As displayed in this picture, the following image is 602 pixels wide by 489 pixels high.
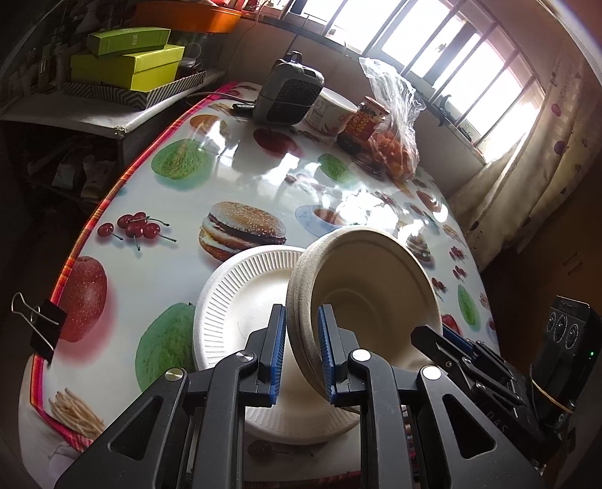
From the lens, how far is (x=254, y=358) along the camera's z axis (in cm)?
7.8

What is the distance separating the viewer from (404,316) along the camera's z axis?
0.588 feet

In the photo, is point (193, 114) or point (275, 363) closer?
point (275, 363)

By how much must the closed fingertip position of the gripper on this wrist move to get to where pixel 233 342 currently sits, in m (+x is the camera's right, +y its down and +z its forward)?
(-0.052, 0.037, 0.039)

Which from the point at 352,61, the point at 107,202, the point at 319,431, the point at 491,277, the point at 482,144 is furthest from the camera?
the point at 491,277

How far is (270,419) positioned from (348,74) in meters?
0.806

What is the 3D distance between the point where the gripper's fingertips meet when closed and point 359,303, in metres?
0.080

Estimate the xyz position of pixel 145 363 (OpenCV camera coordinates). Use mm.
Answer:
(-118, 85, 133)

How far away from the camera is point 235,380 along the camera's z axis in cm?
6.6

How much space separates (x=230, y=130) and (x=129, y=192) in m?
0.207

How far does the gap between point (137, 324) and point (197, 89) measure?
0.563 m

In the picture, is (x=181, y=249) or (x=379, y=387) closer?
(x=379, y=387)

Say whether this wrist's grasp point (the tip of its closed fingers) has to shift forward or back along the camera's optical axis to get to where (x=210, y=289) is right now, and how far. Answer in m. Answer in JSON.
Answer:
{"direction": "forward", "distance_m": 0.040}

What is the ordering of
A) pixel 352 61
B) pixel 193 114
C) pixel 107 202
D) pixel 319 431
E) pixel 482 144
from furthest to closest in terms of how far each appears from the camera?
pixel 482 144, pixel 352 61, pixel 193 114, pixel 107 202, pixel 319 431

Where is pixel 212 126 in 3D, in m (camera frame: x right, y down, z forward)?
(-0.143, -0.206, 0.320)

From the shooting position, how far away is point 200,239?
0.698ft

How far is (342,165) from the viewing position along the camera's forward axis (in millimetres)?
428

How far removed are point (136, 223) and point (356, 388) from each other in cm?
22.9

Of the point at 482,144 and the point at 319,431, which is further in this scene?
the point at 482,144

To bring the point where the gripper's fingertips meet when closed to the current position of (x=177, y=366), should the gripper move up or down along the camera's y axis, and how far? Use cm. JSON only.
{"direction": "down", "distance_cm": 5.3}

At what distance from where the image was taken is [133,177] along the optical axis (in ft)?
0.688

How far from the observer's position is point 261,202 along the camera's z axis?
275 millimetres

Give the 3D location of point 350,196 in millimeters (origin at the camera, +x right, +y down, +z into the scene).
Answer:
(86, -95, 375)

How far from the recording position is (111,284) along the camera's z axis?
149mm

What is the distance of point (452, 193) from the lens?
0.818 meters

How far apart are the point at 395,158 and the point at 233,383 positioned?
0.570 metres

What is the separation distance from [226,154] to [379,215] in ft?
0.881
